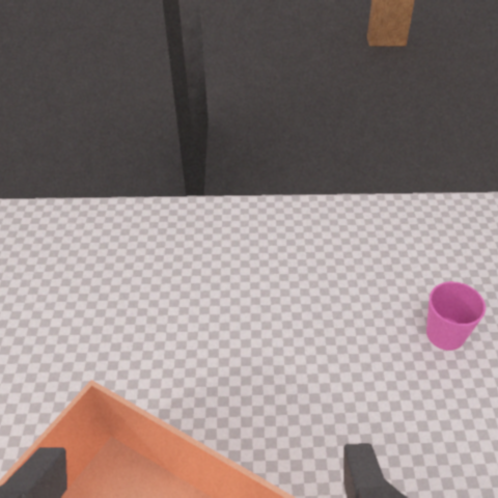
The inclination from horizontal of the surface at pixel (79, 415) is 90°.
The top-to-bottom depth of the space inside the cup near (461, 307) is 40 mm.
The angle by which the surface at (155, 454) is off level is 90°.
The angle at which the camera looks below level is 47°.
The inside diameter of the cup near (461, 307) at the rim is 42 mm.
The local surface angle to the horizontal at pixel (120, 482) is 0°.
